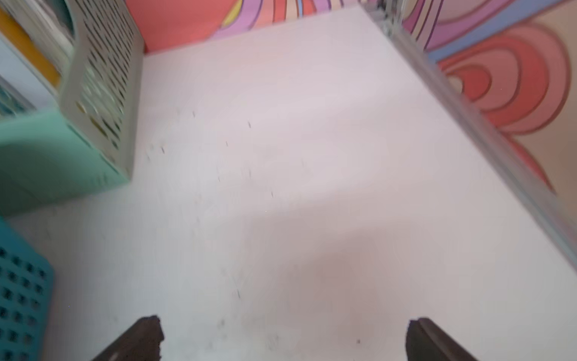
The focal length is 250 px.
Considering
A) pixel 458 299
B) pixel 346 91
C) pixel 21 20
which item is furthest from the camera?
pixel 346 91

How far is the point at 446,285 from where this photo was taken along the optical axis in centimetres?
18.5

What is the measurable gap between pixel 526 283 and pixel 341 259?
0.442 ft

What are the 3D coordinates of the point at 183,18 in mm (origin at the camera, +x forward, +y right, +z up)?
(392, -157, 226)

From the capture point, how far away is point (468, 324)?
0.170m

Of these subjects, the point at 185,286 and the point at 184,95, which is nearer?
the point at 185,286

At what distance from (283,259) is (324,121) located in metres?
0.153

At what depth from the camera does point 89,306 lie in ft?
0.649

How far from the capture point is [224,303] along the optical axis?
0.625 feet

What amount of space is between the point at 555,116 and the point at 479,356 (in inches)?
8.68

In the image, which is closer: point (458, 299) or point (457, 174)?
point (458, 299)

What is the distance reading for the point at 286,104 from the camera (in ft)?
1.000

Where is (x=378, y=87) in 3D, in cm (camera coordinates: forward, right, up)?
(31.3, 11.1, 10.6)

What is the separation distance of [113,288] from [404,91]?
34.9 cm

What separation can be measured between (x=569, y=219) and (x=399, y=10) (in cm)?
35.0

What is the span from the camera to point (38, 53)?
0.221 meters

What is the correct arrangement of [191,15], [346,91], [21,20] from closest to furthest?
1. [21,20]
2. [346,91]
3. [191,15]

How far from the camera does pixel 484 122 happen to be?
300mm

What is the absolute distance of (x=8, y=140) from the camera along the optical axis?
200 millimetres

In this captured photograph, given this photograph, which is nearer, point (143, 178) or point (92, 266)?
point (92, 266)

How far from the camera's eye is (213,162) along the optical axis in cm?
26.5

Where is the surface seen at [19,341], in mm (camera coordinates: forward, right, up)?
(170, -180, -101)

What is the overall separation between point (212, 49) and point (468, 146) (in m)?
0.357
